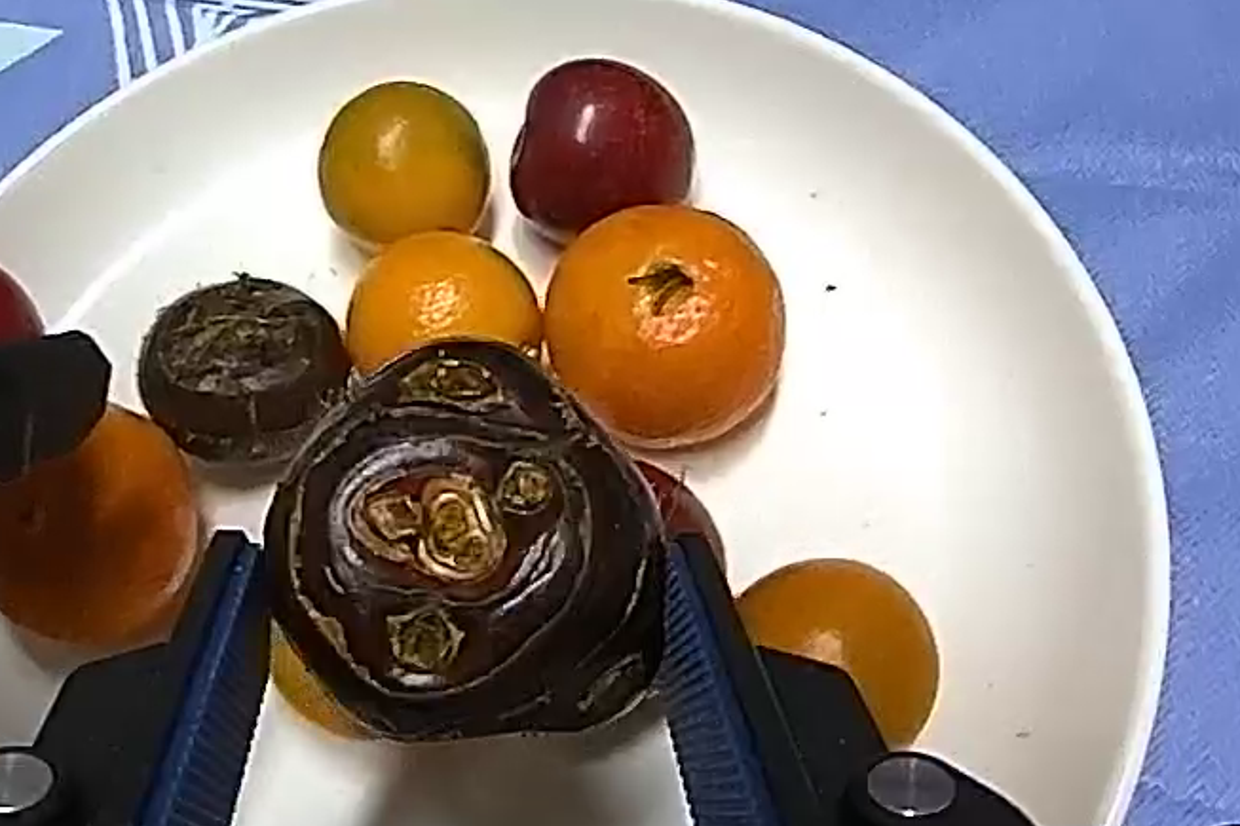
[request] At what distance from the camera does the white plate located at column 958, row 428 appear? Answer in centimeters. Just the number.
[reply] 20.2
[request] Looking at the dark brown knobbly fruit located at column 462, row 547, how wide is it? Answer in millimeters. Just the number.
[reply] 39
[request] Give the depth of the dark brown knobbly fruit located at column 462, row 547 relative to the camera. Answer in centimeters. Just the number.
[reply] 11.1
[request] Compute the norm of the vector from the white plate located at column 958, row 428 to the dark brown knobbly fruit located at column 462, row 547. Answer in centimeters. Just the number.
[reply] 13.0
